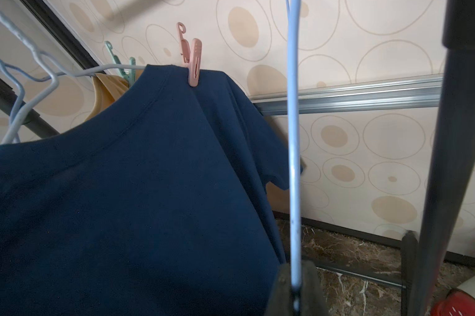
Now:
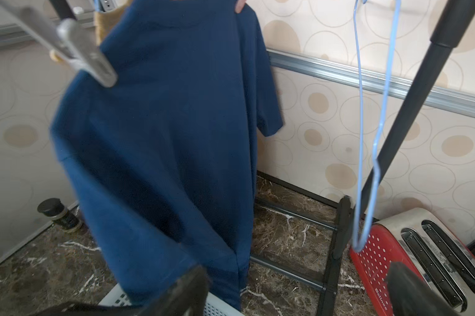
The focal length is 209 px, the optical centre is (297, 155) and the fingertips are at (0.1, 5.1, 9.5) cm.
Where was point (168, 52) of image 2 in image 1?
[79, 193]
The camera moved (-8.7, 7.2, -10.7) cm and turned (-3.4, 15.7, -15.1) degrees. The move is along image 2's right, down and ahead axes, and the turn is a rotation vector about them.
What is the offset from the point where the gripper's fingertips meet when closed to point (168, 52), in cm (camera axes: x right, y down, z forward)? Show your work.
Match in image 1: (79, 193)
Lens distortion: small
Corrected for the turn = (79, 193) rotated by (3.4, -15.7, 15.1) degrees = (-96, 100)
Shift in x = -96 - 168 = -264 px
Pixels from centre = -96 - 297 = -393 px
Depth = (focal length * move right - pixels from centre * move ahead) / shift = (209 * (-8.7) - (-393) * (-10.7)) / (-264) = (-1818.3 - 4205.1) / (-264) = -6023.4 / (-264) = 22.8 cm
Right of the camera: about -14.1 cm
Down from the camera: about -10.6 cm
From the fingertips = (right, down, depth) - fingertips = (-14.1, -10.6, 22.8) - (0.1, 5.1, 9.5) = (-14.2, -15.7, 13.3) cm
Is that point where the fingertips would close? no
